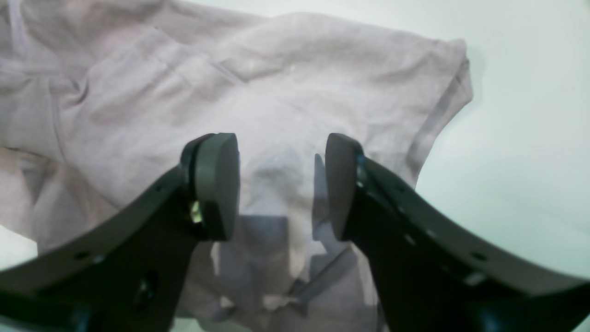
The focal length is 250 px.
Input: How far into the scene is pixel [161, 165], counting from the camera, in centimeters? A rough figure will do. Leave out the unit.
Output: 13
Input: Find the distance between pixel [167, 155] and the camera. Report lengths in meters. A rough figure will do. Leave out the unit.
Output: 0.14
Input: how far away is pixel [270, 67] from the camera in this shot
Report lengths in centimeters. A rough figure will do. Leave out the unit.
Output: 15
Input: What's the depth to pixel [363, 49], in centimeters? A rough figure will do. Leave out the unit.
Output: 15
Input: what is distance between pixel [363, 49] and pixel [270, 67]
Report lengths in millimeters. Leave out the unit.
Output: 57
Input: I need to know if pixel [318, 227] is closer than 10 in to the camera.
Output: Yep.
